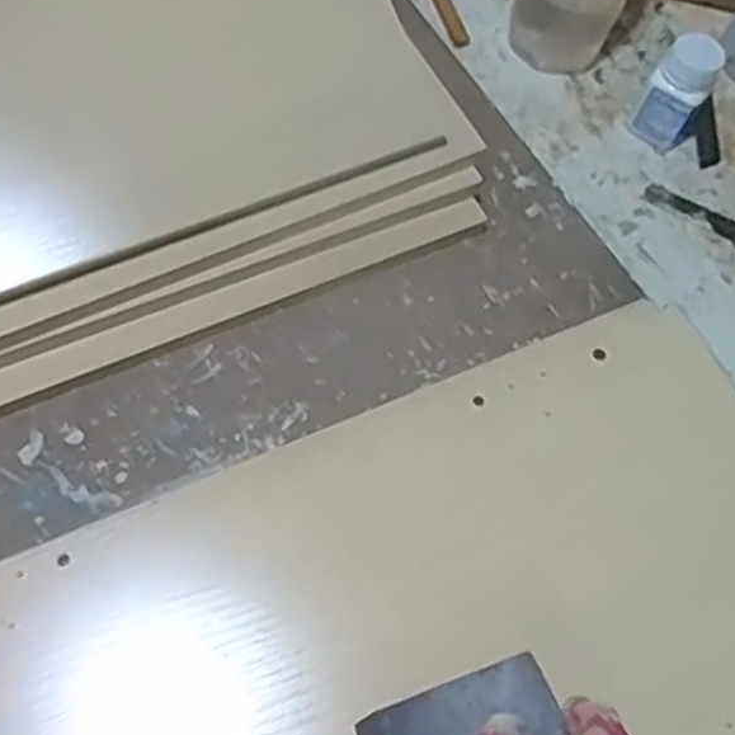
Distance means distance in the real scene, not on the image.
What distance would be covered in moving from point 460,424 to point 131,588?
15.8 cm

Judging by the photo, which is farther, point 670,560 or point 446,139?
point 446,139

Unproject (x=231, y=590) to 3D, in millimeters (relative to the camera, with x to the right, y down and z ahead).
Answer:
(-55, 90, 347)

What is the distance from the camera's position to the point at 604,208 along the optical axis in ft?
2.089

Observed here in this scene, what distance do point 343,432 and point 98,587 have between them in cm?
12.5

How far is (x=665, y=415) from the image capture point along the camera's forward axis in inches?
16.03

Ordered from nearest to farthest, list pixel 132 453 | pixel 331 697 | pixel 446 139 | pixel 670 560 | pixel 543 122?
1. pixel 331 697
2. pixel 670 560
3. pixel 132 453
4. pixel 446 139
5. pixel 543 122

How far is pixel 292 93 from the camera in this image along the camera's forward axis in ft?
1.716

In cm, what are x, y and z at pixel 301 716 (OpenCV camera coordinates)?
(-2.5, 13.3, 32.9)

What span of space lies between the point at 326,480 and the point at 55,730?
0.144 meters

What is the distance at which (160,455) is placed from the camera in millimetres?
502

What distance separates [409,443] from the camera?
0.388 metres

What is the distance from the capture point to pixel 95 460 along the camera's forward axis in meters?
0.494

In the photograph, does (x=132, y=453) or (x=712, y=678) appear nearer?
(x=712, y=678)

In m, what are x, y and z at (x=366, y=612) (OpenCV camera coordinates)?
(-0.001, 0.098, 0.350)

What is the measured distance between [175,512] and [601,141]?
0.452 metres

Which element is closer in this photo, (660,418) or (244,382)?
(660,418)

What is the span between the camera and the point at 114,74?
19.52 inches

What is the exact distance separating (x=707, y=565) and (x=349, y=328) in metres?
0.253

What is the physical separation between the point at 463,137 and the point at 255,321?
0.570 ft

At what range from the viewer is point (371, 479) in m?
0.377

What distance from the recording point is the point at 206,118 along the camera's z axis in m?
0.519

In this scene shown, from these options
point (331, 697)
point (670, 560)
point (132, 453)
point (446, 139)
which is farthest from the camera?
point (446, 139)
